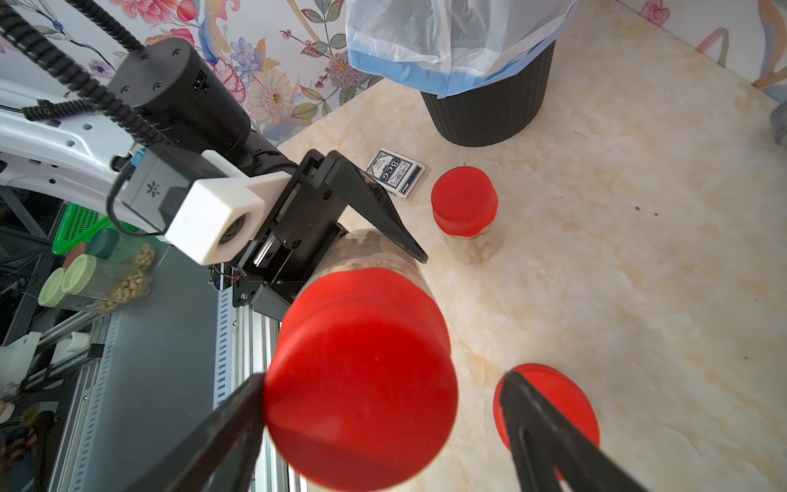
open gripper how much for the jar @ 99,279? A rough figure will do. 8cm
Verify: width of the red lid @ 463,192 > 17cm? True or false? False
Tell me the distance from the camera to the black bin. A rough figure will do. 39cm
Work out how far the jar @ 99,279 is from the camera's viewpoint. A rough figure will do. 61cm
